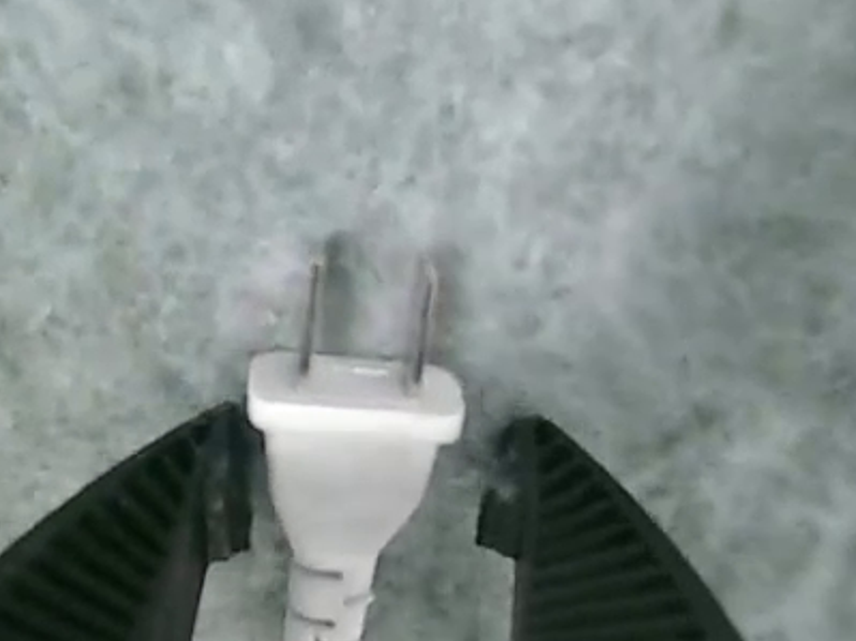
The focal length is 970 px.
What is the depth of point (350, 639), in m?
0.12
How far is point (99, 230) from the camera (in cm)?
11.1
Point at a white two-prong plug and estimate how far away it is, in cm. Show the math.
Position in the image: (355, 427)
Edges: (269, 473), (439, 447)
Size in pixels = √((439 − 269)² + (473 − 447)²) = 172 px
Physical size ≈ 1.9 cm
Distance from the camera = focal length × physical size / size in pixels = 970 × 1.9 / 172 = 10.7 cm
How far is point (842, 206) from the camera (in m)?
0.12
